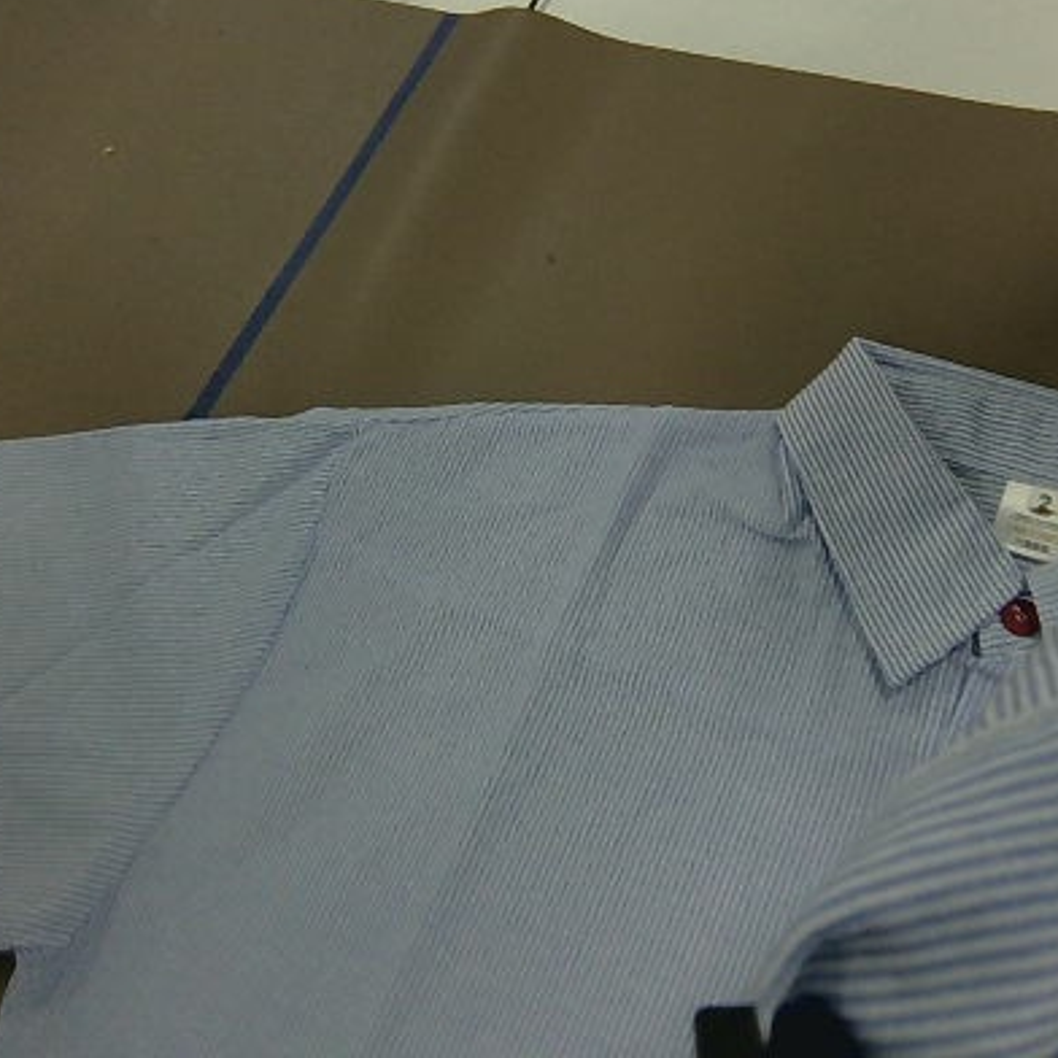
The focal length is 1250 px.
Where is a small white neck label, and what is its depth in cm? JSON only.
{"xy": [1037, 519], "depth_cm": 41.1}
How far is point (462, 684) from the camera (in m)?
0.44
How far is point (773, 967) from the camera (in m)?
0.16
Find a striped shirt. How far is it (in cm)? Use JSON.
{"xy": [462, 727], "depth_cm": 43.6}
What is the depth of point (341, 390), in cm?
52.4
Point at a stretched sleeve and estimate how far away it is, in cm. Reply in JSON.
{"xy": [31, 624], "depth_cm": 51.0}
